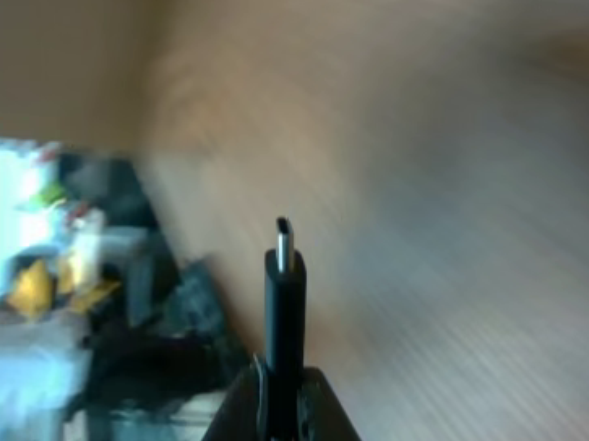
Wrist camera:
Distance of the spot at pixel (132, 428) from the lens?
0.457 m
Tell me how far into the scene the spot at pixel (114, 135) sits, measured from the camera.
0.906 m
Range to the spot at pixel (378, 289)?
0.358 m
